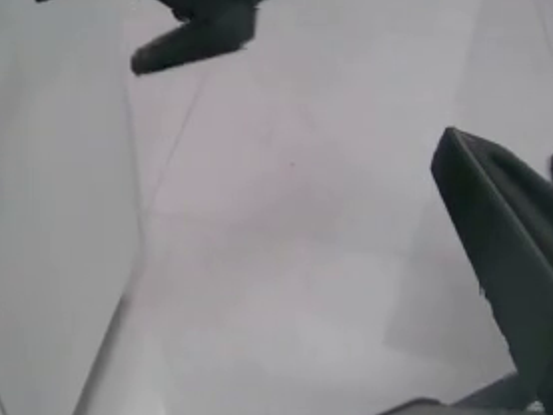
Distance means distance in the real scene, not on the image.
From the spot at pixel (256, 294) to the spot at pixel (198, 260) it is 0.113 meters.
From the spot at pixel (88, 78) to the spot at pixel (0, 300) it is 0.265 meters.
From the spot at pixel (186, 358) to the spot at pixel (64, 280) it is 0.286 meters.
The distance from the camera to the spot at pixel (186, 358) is 0.947 meters.
